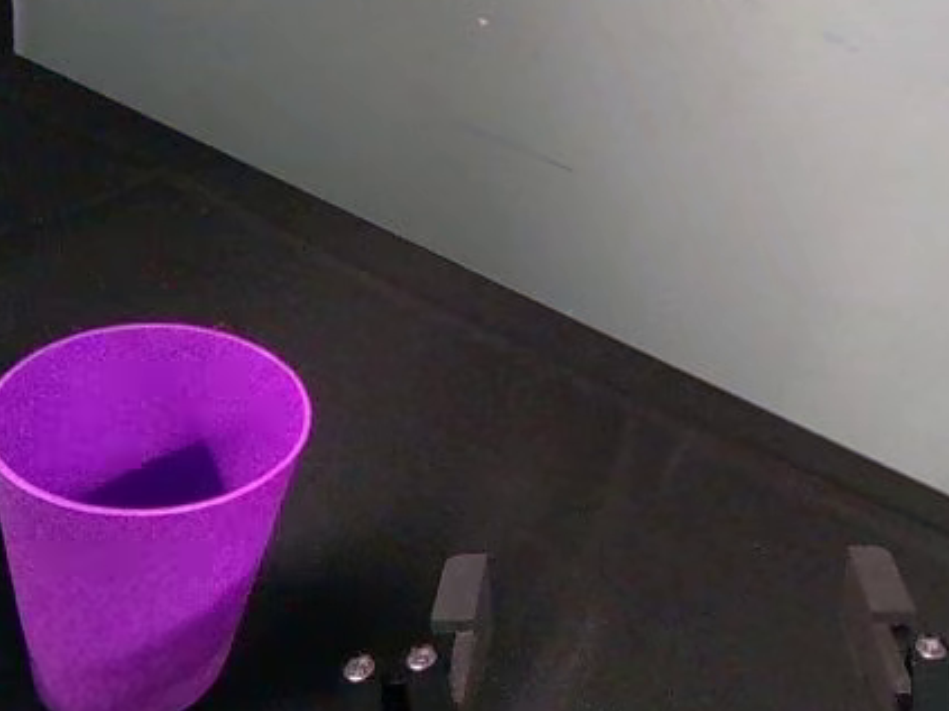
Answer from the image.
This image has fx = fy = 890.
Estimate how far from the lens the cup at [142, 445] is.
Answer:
Its depth is about 0.225 meters.
